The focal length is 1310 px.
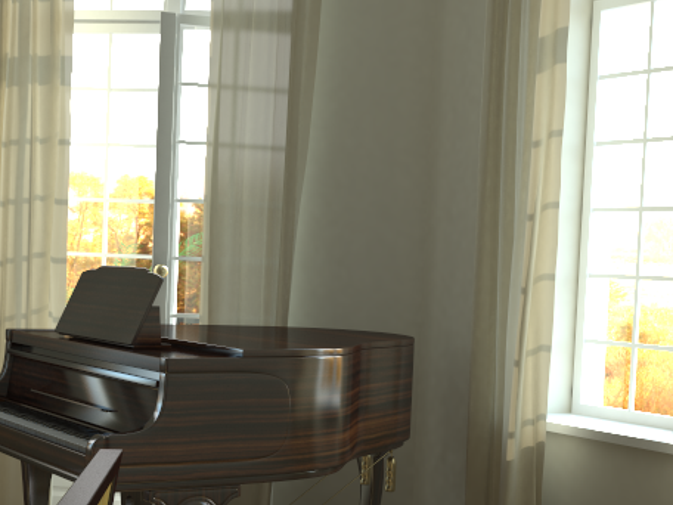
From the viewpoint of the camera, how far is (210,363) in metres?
4.28

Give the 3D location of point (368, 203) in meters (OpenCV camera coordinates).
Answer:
(0.15, -0.24, 6.36)

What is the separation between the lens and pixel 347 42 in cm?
640

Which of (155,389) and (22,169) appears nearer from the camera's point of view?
(155,389)

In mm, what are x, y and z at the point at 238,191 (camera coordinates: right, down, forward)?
(-467, -288, 6257)

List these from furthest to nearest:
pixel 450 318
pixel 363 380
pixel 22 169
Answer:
pixel 22 169
pixel 450 318
pixel 363 380

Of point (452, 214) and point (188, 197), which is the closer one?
point (452, 214)

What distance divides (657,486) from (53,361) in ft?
7.77

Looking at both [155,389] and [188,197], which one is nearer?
[155,389]

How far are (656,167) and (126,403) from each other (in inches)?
97.6

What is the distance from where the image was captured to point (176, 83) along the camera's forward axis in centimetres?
659

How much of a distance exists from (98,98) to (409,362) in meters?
2.52

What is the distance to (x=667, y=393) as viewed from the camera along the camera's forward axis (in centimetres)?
540

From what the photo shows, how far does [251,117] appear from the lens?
6.31 m

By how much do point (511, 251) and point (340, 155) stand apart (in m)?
1.18

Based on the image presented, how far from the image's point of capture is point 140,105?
6.93 meters

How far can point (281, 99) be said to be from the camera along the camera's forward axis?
6.27 m

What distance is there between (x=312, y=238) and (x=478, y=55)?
1190 millimetres

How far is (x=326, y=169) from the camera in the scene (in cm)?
641

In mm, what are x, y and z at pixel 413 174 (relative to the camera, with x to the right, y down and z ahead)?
(372, -369, 6322)

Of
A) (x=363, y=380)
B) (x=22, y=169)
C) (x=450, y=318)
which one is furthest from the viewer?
(x=22, y=169)

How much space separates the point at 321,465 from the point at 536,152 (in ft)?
5.28

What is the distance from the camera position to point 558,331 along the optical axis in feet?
19.0
